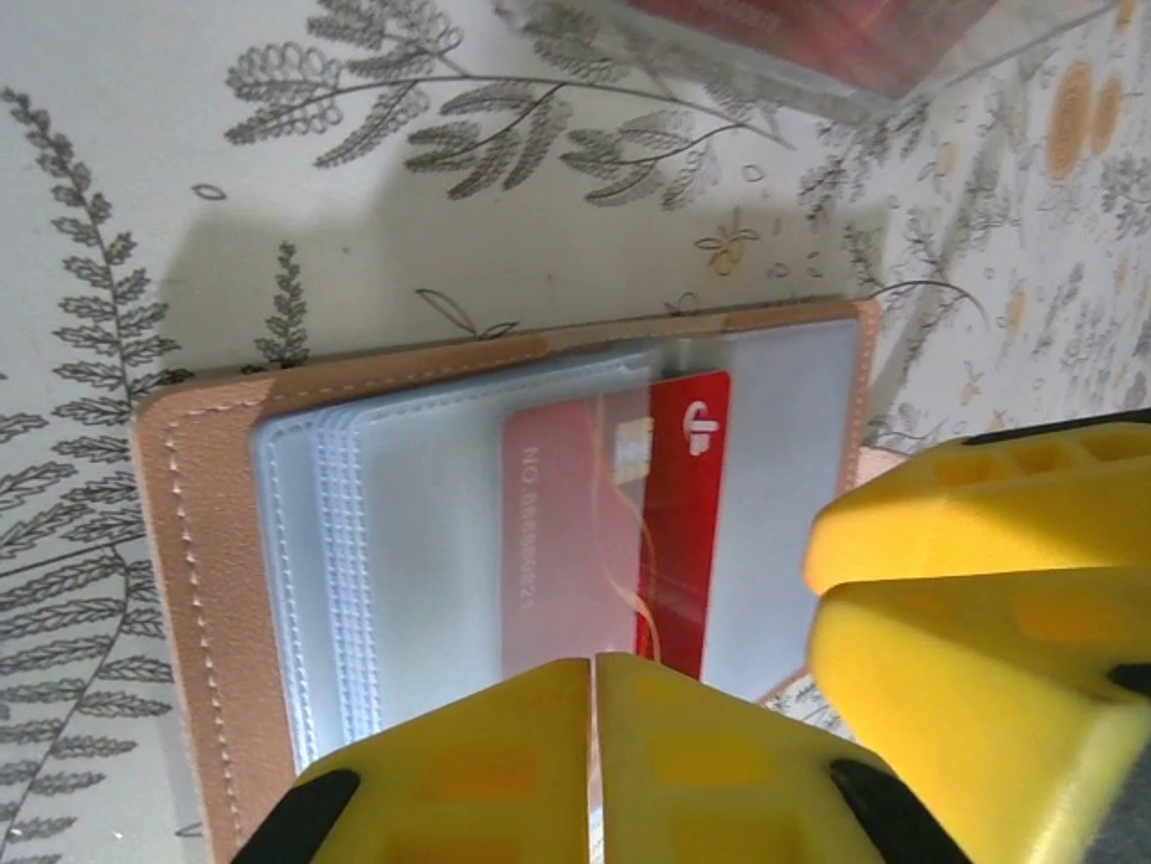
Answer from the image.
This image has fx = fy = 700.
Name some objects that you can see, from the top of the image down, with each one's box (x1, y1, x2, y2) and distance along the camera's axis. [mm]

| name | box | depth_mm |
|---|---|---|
| brown leather card holder | [133, 301, 878, 860] | 79 |
| red bank card | [502, 373, 730, 675] | 116 |

